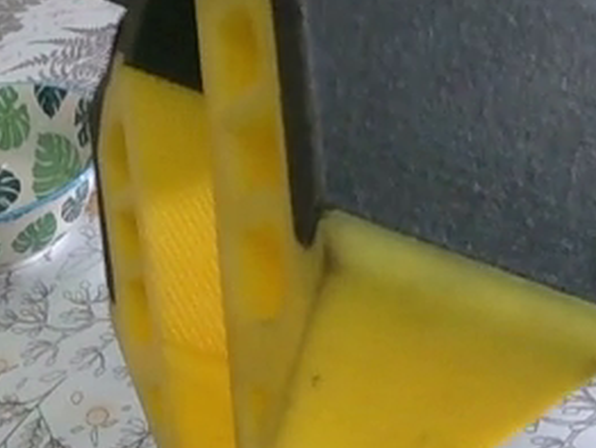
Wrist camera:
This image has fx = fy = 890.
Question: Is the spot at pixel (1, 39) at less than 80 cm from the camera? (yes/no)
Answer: yes

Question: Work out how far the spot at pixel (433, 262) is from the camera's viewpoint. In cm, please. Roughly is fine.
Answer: 8

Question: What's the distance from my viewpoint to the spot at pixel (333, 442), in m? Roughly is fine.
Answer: 0.09

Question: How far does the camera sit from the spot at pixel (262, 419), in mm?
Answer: 92

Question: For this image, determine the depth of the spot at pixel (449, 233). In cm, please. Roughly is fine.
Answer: 8

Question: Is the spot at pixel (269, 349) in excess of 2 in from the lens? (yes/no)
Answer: yes

